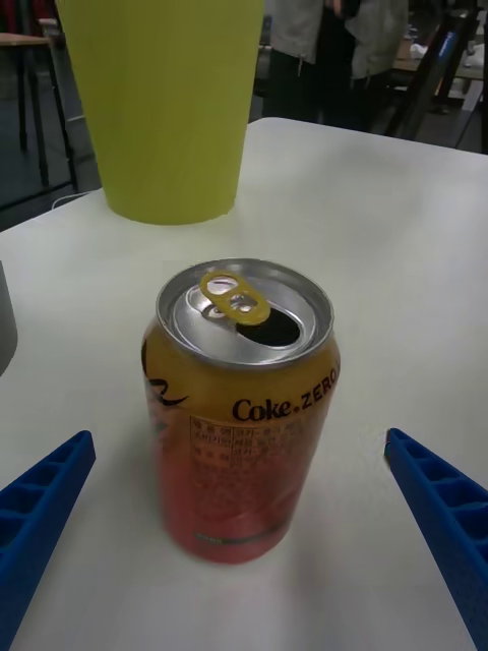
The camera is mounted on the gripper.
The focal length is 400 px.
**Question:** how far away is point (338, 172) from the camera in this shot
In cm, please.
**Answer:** Around 61.1 centimetres

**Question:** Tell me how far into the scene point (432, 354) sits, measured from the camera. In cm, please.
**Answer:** Around 29.9 centimetres

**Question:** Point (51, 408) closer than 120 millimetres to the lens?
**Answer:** No

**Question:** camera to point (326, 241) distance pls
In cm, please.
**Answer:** Around 42.9 centimetres

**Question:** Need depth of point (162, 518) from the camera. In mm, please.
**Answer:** Around 192 millimetres

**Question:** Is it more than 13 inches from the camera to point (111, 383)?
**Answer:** No

